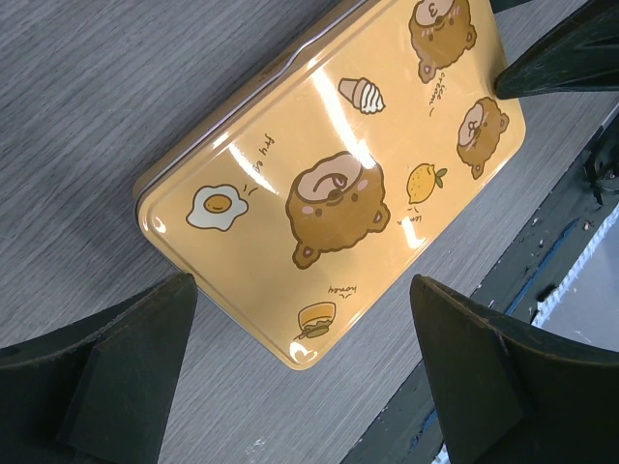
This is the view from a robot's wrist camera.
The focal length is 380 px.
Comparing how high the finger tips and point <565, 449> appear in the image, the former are higher.
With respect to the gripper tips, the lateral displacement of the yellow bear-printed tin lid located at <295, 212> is 3mm to the left.
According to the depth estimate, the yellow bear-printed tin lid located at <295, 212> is 162mm from the camera.
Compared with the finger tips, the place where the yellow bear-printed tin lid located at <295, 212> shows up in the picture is higher.
